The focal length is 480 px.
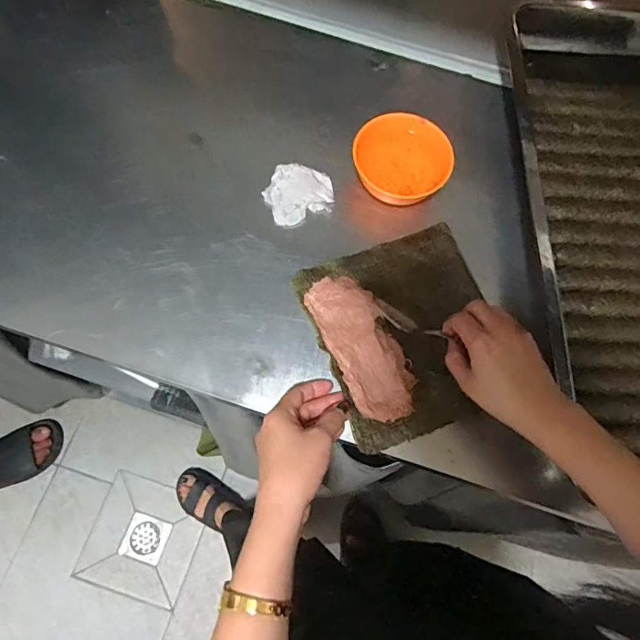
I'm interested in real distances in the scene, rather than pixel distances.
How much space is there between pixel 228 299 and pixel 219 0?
42.7cm

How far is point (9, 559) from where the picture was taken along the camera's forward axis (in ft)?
3.739

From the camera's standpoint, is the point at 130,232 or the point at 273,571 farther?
the point at 130,232

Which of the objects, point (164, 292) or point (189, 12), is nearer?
point (164, 292)

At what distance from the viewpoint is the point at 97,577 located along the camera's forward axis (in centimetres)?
113.2

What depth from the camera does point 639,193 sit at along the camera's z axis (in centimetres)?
53.4

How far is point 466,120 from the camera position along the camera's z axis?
1.888ft

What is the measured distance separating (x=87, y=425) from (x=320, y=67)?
3.393 feet

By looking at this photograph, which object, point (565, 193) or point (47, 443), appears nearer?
point (565, 193)

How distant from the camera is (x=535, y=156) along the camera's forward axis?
50.9cm

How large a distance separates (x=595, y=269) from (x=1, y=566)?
1371mm

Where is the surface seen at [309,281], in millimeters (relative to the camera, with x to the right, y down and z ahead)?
(-11, -40, 499)

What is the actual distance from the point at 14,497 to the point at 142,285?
99.7 centimetres

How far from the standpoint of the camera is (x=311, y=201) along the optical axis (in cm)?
52.9

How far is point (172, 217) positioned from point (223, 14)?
30.7cm

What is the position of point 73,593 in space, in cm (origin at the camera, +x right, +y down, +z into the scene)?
(-58.0, 64.4, 112.4)

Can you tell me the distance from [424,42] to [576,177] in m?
0.278

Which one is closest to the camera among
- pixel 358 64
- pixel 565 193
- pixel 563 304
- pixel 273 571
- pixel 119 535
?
pixel 273 571

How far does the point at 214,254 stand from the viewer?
20.29 inches

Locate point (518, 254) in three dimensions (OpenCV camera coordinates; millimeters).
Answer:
(223, -73, 536)

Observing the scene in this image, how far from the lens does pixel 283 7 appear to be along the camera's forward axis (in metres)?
0.646

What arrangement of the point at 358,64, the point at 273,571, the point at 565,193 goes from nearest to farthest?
the point at 273,571 < the point at 565,193 < the point at 358,64

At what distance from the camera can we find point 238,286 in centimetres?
50.2
